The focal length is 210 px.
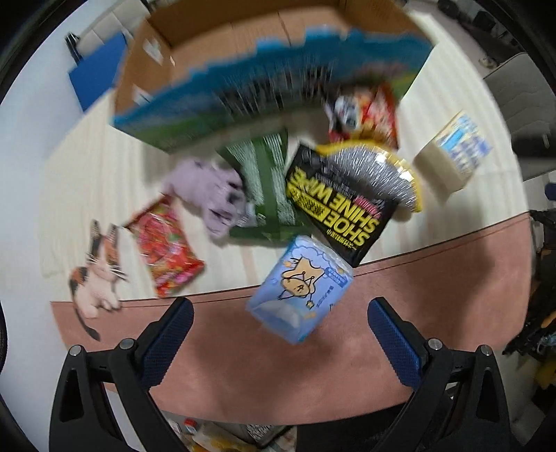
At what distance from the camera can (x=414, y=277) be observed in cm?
25.0

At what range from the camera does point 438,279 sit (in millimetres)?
244

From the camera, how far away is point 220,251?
28.7 centimetres

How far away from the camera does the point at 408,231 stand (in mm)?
257

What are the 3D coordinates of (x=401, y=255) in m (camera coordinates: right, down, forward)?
(0.161, 0.028, 0.255)

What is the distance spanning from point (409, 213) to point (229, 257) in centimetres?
25.5

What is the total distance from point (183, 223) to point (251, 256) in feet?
0.371

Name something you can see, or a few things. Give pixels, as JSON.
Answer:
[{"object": "cardboard box", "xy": [222, 63]}, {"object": "blue tissue pack", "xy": [301, 289]}]

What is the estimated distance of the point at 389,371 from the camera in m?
0.252

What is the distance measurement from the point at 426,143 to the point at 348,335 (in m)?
0.304

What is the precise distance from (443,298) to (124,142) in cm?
62.6

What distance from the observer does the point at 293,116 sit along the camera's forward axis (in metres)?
0.270

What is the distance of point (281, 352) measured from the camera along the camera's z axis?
10.67 inches

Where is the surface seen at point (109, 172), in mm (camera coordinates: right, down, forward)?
(-350, -128, 320)

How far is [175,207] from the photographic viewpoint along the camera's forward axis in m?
0.293
